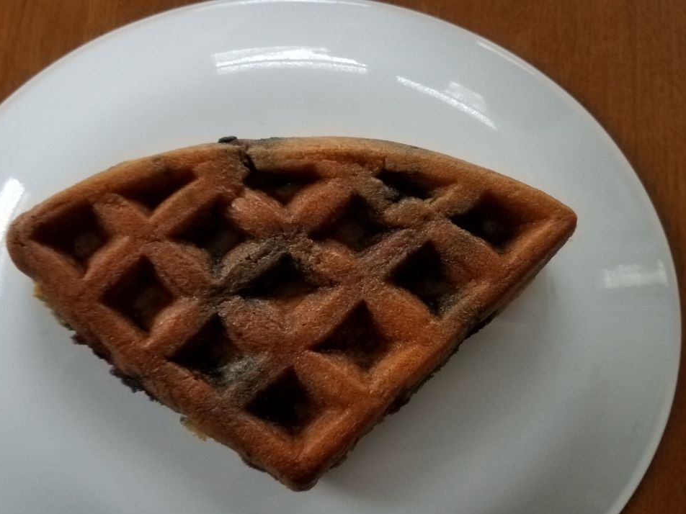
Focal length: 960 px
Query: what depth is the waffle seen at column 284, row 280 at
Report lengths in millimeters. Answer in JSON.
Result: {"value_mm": 221}
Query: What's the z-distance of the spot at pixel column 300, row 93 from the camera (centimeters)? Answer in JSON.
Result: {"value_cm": 25.1}
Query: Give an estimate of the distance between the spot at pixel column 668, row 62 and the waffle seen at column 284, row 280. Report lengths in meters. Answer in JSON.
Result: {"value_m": 0.126}
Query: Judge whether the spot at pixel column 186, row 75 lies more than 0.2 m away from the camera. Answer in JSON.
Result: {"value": true}
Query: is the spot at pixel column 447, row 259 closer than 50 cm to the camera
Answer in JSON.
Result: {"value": true}
